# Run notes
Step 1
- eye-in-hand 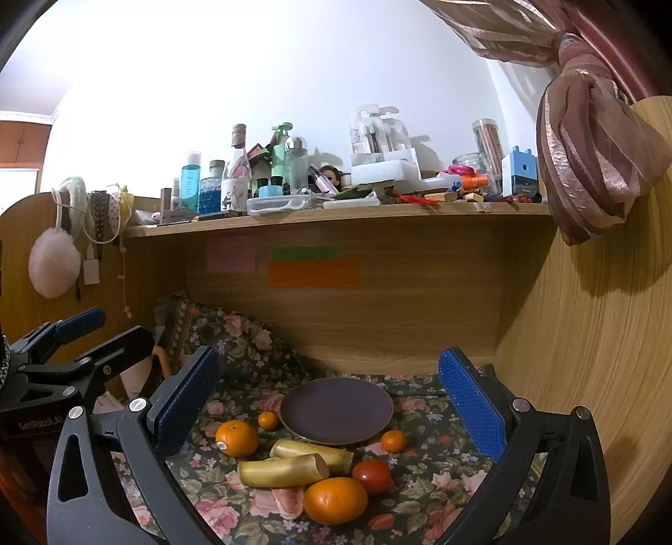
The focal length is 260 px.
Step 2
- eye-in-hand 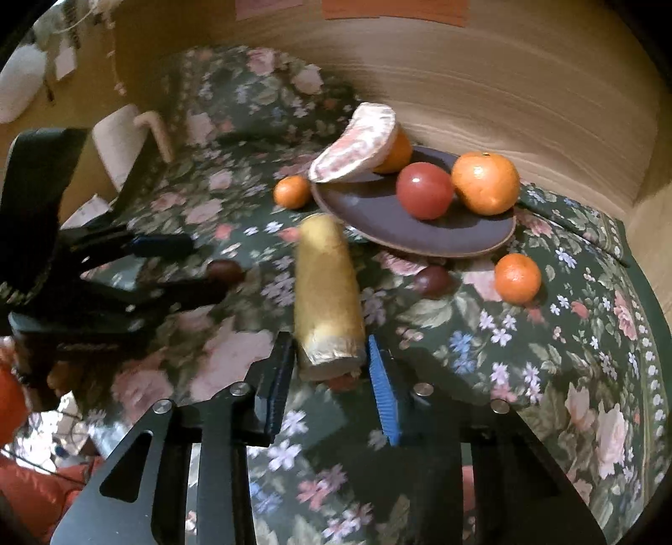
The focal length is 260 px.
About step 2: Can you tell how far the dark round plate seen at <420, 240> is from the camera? 18.9 centimeters
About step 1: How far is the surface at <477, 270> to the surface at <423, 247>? 12.7 centimeters
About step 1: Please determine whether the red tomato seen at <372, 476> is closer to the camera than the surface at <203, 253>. yep
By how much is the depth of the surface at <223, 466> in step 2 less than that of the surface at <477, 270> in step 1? 42.7 centimeters
